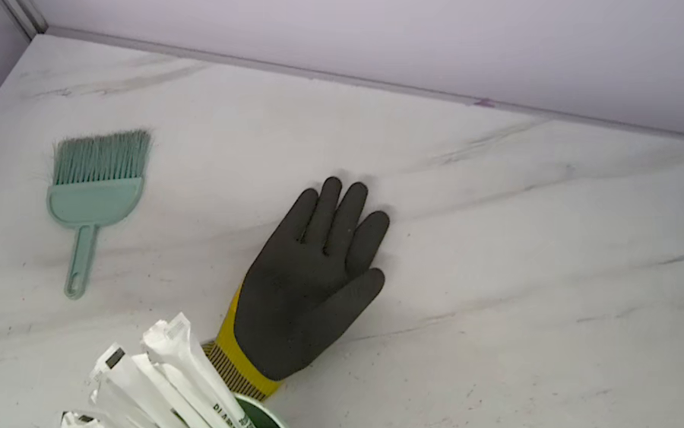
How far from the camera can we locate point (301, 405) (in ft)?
1.457

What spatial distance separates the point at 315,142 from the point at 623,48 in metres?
0.281

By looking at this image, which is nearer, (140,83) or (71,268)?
(71,268)

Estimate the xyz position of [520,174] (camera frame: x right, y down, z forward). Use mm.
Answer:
(160, -36, 534)

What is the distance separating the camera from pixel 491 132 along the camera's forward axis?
0.556 m

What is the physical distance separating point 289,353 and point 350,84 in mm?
299

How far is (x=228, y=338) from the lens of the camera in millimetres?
457

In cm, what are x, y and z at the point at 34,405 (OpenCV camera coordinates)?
(-29.6, 17.3, 44.6)

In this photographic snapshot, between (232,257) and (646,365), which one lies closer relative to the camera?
(646,365)

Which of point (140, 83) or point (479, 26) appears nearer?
point (479, 26)

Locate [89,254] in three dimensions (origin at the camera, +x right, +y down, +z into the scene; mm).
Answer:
(-274, 41, 511)

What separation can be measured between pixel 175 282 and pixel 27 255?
0.611ft

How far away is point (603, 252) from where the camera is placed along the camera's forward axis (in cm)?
49.7

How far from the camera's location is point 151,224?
52.9 centimetres

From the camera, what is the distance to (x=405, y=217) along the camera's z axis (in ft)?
1.705

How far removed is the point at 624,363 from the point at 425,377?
0.147 m

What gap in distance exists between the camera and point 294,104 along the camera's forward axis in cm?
58.8

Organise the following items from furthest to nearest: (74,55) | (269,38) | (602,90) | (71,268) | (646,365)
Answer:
1. (74,55)
2. (269,38)
3. (602,90)
4. (71,268)
5. (646,365)

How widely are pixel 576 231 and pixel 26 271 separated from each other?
1.799ft

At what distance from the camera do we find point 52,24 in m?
0.705

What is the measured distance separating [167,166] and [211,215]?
8.7cm

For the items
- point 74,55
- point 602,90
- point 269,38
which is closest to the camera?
point 602,90

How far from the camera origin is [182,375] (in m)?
0.263
